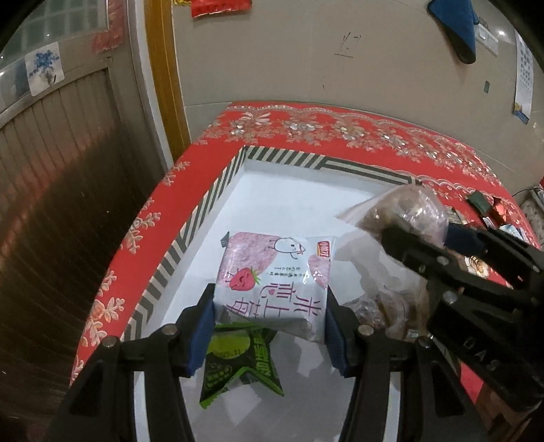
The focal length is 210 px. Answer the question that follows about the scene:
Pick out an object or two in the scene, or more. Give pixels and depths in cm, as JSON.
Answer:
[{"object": "green star-shaped packet", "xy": [242, 366], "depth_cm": 9.3}]

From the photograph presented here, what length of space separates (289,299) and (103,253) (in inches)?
17.46

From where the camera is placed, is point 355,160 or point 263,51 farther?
point 263,51

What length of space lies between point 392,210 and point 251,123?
36.0cm

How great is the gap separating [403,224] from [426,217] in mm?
16

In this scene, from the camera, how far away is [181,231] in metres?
0.155

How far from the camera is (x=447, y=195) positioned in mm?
265

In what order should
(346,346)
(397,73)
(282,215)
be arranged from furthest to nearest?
(397,73)
(282,215)
(346,346)

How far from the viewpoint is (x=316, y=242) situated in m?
0.119

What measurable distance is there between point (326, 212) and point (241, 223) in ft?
0.290

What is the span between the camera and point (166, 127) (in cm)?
52.3

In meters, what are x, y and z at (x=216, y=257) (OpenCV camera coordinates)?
(-0.048, 0.032, 0.179)

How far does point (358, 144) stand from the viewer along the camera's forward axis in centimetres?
34.7

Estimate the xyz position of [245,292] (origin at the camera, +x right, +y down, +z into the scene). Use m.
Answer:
(-0.013, 0.035, 0.100)

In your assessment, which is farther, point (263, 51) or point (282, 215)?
point (263, 51)

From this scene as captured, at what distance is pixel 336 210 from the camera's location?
22.2cm

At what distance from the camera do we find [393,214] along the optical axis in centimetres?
11.1

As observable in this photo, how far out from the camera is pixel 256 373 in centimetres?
9.1
